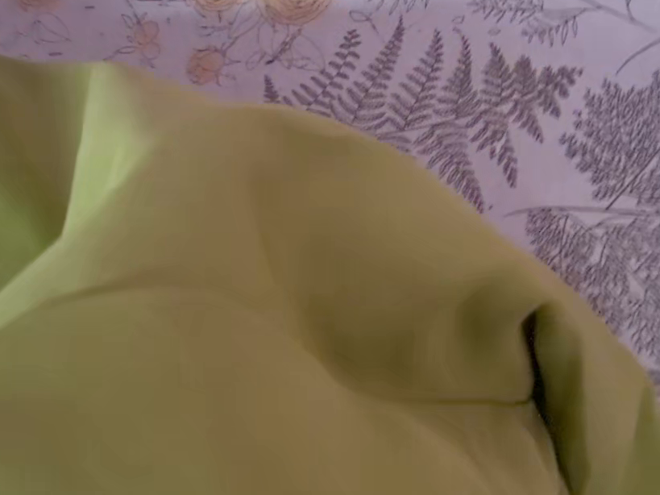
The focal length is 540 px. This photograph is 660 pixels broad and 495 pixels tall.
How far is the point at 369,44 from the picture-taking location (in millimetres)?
260

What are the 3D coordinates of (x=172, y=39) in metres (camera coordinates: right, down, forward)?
(-0.076, -0.094, 0.292)

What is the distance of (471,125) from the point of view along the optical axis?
0.24m

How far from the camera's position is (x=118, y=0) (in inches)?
12.12

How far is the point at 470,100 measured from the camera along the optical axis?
23.9cm

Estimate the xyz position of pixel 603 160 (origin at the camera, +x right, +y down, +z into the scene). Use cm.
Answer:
(11.2, -3.2, 21.6)

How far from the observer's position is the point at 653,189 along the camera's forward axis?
0.682 feet

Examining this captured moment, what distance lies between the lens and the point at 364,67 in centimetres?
25.7

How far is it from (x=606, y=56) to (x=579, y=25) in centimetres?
1.7

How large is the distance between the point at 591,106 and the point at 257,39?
0.511ft

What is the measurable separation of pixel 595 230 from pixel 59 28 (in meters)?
0.28

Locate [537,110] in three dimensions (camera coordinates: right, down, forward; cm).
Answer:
(8.8, -5.3, 23.0)

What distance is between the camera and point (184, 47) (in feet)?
0.95

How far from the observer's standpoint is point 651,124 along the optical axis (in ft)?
0.70

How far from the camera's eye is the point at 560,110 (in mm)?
227
